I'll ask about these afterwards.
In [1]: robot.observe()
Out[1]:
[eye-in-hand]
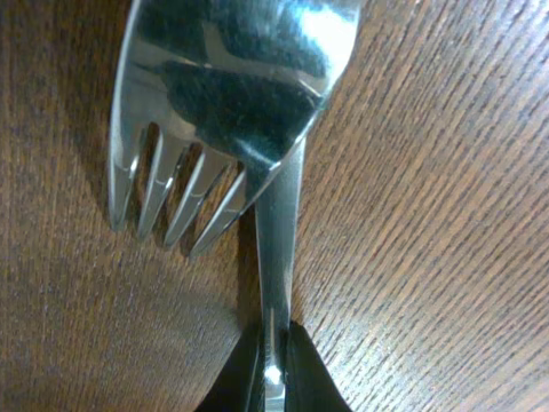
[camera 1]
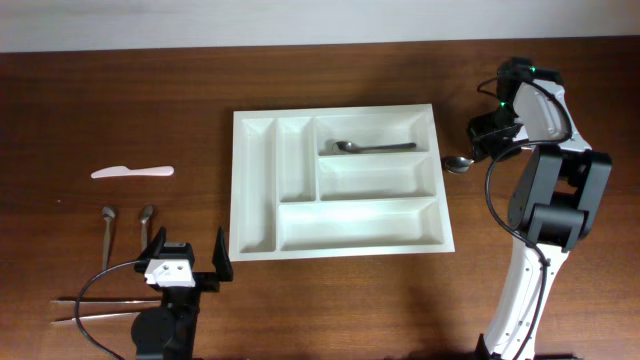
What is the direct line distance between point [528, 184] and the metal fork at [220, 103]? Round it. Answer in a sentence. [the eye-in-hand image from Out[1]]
distance from point [528, 184] to the metal fork at [220, 103] is roughly 0.06 m
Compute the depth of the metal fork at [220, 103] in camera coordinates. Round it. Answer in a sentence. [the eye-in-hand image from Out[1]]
The distance between the lens and the metal fork at [220, 103] is 0.06 m.
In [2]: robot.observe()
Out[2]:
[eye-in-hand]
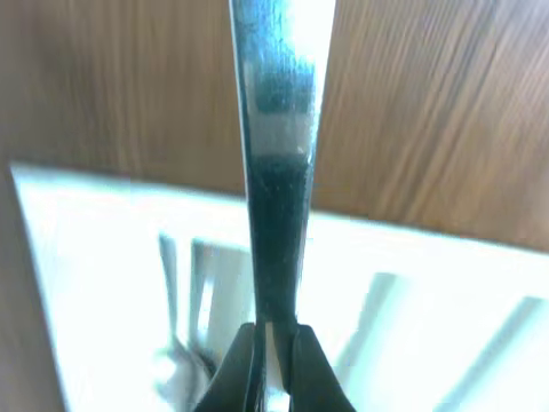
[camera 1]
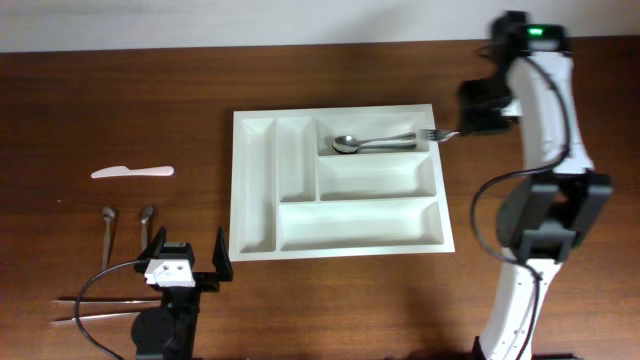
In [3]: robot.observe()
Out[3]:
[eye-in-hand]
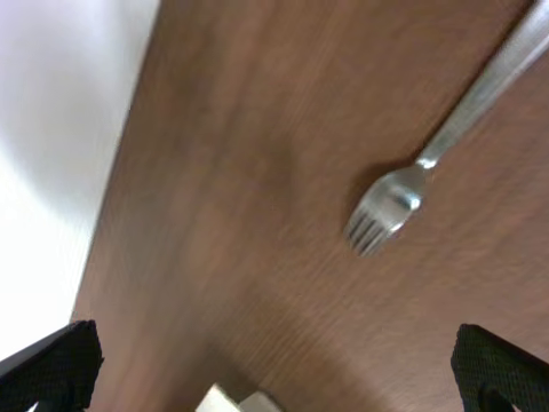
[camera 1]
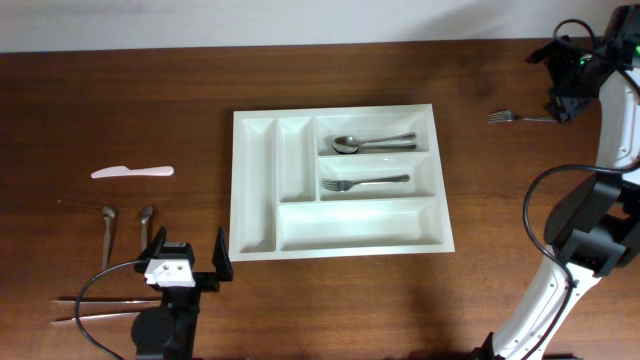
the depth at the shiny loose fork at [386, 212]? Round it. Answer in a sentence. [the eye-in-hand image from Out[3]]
The shiny loose fork at [386, 212] is at a depth of 0.22 m.
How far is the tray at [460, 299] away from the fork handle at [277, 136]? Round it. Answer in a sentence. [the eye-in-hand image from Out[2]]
The Euclidean distance from the tray at [460, 299] to the fork handle at [277, 136] measures 0.23 m.
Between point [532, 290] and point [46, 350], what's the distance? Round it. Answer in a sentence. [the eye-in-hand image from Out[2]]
Measured point to point, point [532, 290] and point [46, 350] are 0.35 m apart.
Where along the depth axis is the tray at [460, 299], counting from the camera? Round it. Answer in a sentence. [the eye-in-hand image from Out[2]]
Looking through the camera, the tray at [460, 299] is about 0.25 m away.
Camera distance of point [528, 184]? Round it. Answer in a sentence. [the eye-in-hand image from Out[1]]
Point [528, 184] lies at roughly 0.08 m from the camera.
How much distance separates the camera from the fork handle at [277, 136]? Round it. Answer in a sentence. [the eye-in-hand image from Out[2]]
The fork handle at [277, 136] has a depth from the camera of 0.07 m.
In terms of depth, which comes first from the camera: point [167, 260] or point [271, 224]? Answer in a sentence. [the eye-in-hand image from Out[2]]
Of point [271, 224] and point [167, 260], the one nearer the lens is point [271, 224].
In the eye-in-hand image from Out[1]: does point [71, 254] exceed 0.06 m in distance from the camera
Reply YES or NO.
YES.
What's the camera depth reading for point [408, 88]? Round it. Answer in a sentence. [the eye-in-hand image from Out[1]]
Looking through the camera, point [408, 88] is about 0.07 m away.
